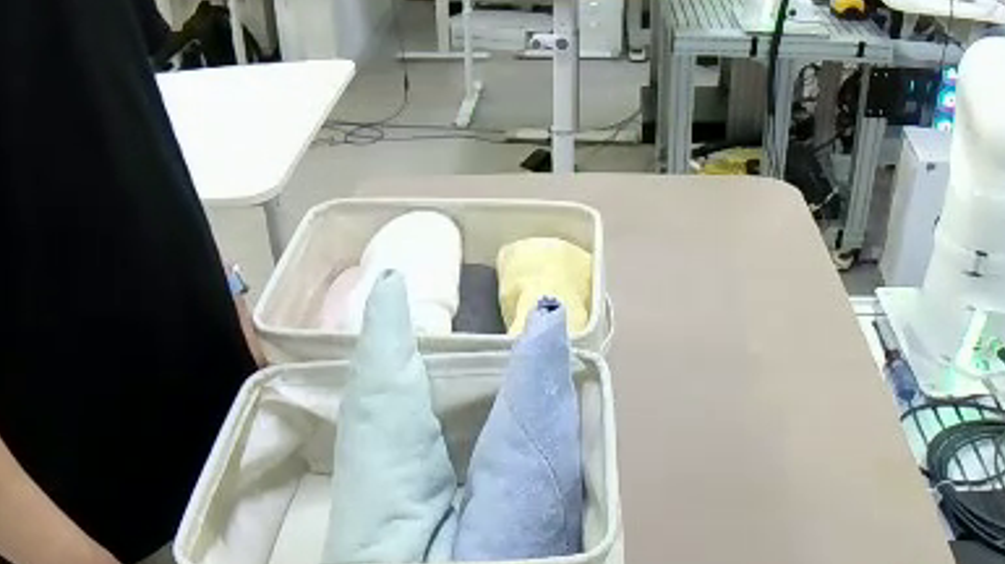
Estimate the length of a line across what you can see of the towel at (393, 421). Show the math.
Physical span ≈ 6.9 cm
Endpoints: (341, 416), (440, 427)
Span in the image = sqrt((440 - 341)^2 + (427 - 416)^2) = 100 px
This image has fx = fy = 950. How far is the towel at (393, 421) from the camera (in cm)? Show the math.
Distance = focal length * physical span / span in the image = 950 * 6.9 / 100 = 65.5 cm
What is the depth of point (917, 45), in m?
2.349
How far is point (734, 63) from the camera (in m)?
3.112
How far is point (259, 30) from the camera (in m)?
3.984
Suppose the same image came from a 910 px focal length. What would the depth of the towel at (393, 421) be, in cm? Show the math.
Distance = focal length * physical span / span in the image = 910 * 6.9 / 100 = 62.8 cm
